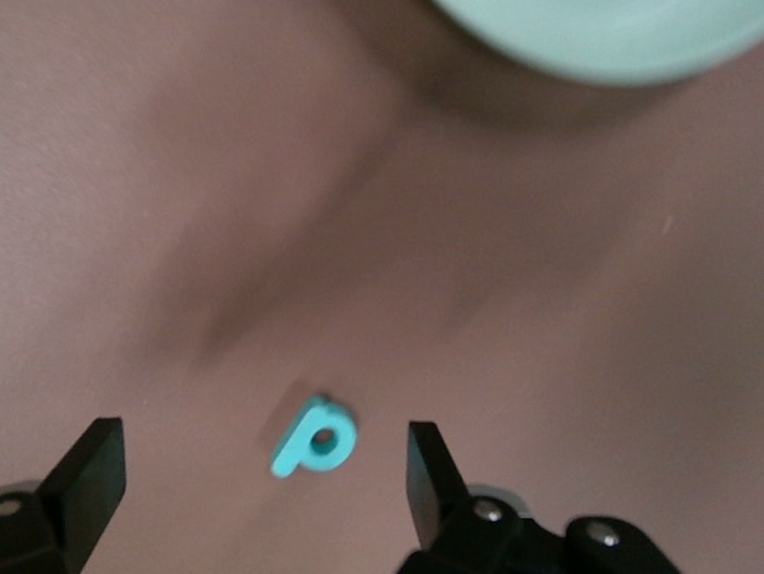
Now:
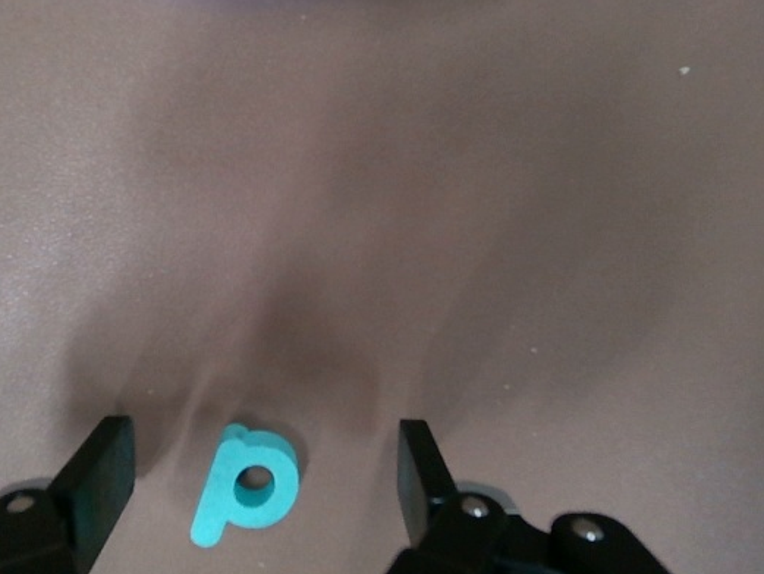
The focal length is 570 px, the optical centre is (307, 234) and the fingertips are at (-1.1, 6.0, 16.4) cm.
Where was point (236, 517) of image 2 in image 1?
[306, 460]
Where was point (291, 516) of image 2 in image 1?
[346, 464]
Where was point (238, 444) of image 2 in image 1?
[320, 411]
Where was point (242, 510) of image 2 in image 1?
[311, 456]
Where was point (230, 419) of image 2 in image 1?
[315, 392]
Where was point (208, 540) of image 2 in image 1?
[284, 473]
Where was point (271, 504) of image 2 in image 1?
[332, 455]
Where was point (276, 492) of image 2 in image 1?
[337, 448]
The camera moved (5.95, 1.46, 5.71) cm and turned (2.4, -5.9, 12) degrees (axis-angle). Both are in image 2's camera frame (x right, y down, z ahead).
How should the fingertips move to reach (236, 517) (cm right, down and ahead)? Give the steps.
Same point in image 1: (306, 460)
Lens distortion: small
Without the rotation = (306, 460) rotated by (-2.4, 5.9, -12) degrees = (416, 479)
Disparity in x = 416 - 236 = 180 px
Pixels from centre = 416 - 307 = 109 px
Depth = (focal length * move right - pixels from centre * move ahead) / disparity = (570 * 5.95 - 109 * 5.71) / 180 = (3391.5 - 622.39) / 180 = 2769.11 / 180 = 15.4 cm
Right of the camera = (x - centre x) * depth / focal length = (236 - 307) * 15.4 / 570 = -1.9 cm
Down from the camera = (y - centre y) * depth / focal length = (517 - 234) * 15.4 / 570 = 7.6 cm
Offset = (right, down, depth) - fingertips = (-1.9, 7.6, 15.4) - (-1.1, 6.0, 16.4) = (-0.8, 1.6, -1.0) cm
Would the fingertips close on that exact spot? maybe
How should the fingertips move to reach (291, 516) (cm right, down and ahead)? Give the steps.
Same point in image 1: (346, 464)
Lens distortion: small
Without the rotation = (346, 464) rotated by (-2.4, 5.9, -12) degrees = (458, 476)
Disparity in x = 458 - 291 = 167 px
Pixels from centre = 458 - 307 = 151 px
Depth = (focal length * move right - pixels from centre * move ahead) / disparity = (570 * 5.95 - 151 * 5.71) / 167 = (3391.5 - 862.21) / 167 = 2529.29 / 167 = 15.1 cm
Right of the camera = (x - centre x) * depth / focal length = (291 - 307) * 15.1 / 570 = -0.4 cm
Down from the camera = (y - centre y) * depth / focal length = (516 - 234) * 15.1 / 570 = 7.5 cm
Offset = (right, down, depth) - fingertips = (-0.4, 7.5, 15.1) - (-1.1, 6.0, 16.4) = (0.7, 1.5, -1.3) cm
Would the fingertips close on that exact spot? maybe
